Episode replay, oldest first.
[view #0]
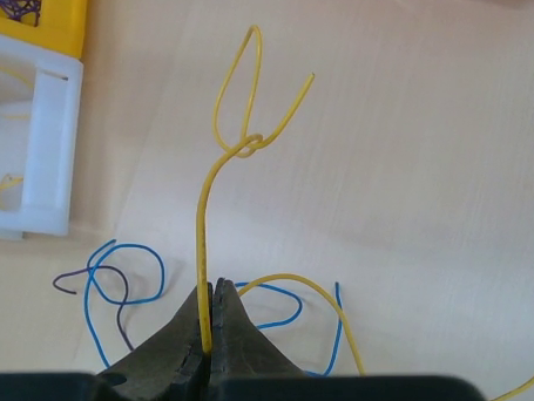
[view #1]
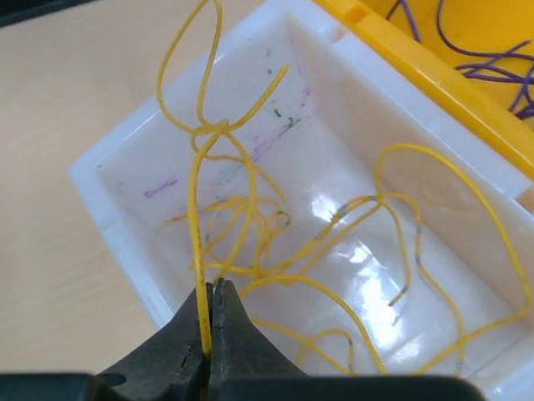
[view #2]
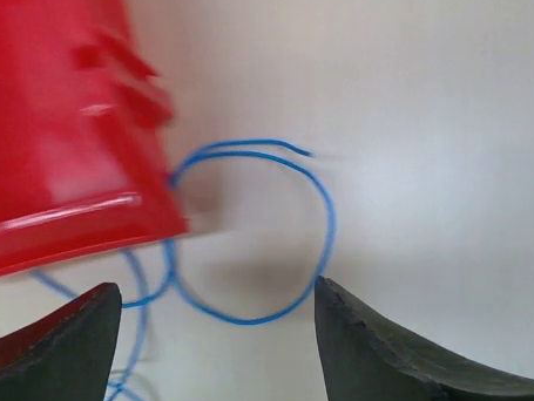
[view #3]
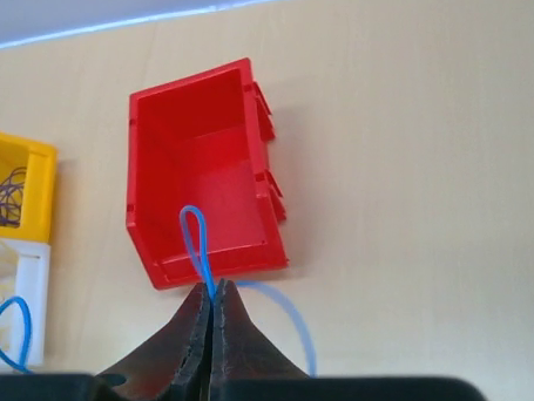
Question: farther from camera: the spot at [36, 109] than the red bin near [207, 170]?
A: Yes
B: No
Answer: A

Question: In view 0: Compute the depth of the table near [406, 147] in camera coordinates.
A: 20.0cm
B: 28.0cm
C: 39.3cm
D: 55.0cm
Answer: B

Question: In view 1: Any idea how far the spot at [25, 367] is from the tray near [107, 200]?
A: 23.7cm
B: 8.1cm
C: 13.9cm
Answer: C

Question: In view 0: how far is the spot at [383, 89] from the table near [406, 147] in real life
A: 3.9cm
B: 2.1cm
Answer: A

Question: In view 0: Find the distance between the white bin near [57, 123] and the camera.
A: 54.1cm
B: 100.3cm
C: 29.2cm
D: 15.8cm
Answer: C

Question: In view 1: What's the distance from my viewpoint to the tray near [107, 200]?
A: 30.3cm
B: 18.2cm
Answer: B

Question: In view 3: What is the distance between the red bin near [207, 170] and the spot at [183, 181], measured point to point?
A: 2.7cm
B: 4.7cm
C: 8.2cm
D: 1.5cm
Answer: A

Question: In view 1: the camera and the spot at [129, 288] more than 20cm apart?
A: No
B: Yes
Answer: B

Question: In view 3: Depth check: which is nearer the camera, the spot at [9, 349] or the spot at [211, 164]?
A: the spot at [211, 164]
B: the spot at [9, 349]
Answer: B

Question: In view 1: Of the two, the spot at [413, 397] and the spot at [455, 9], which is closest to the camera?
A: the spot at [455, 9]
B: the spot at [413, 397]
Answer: B

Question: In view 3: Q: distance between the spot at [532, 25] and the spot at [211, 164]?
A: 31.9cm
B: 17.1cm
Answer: A

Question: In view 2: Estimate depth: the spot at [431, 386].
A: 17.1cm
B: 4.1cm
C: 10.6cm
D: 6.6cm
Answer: D

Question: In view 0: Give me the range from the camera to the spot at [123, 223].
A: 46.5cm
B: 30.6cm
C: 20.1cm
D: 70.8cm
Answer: B

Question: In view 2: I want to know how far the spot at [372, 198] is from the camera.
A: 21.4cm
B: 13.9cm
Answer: A

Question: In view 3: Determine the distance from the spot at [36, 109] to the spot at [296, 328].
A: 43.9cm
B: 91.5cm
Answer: A

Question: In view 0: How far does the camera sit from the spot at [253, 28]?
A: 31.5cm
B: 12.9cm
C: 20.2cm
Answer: A

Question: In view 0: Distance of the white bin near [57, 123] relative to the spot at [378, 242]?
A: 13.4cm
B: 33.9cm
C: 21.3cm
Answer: C

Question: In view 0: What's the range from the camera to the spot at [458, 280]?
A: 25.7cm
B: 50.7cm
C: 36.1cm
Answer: A

